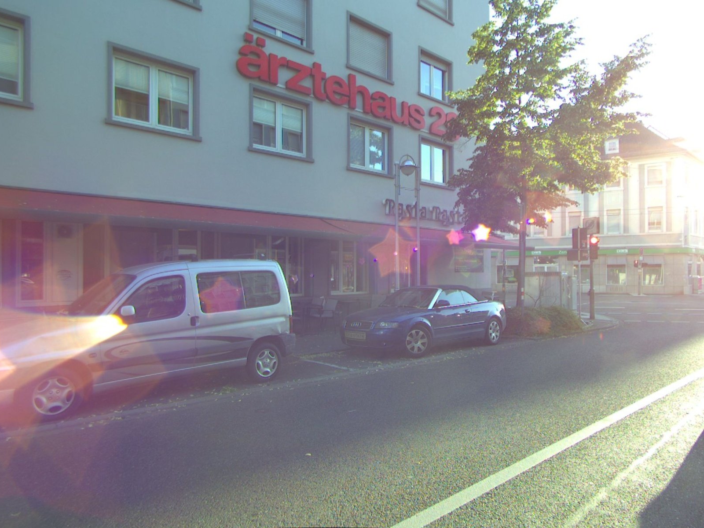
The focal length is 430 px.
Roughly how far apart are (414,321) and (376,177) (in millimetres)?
6682

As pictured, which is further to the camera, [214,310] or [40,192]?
[40,192]

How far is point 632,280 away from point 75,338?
42889mm

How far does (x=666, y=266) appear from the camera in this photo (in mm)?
37145

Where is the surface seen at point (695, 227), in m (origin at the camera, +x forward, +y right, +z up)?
(40.90, 31.10, 3.16)

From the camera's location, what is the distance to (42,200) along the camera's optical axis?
24.1ft

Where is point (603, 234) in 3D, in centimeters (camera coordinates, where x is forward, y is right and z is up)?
(3908, 2190, 249)

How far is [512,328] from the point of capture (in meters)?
11.5

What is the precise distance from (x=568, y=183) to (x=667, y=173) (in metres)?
32.4

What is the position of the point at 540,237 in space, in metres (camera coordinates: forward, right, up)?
(41.13, 17.40, 2.36)

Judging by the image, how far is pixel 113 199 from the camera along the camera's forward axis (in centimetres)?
861

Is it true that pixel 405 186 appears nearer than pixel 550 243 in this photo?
Yes

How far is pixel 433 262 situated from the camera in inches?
638

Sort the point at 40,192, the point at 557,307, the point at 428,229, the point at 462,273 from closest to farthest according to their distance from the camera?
1. the point at 40,192
2. the point at 557,307
3. the point at 428,229
4. the point at 462,273

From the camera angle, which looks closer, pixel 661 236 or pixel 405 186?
pixel 405 186

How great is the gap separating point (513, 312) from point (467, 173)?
14.7 ft

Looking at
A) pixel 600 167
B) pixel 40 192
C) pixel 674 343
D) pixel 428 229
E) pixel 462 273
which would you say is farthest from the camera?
pixel 462 273

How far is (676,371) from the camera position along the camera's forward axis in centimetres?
703

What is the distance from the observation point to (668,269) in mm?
37098

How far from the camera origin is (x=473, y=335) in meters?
9.87

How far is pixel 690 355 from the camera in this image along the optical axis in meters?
8.39

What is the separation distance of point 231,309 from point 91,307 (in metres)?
1.71

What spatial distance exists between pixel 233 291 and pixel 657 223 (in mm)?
41770
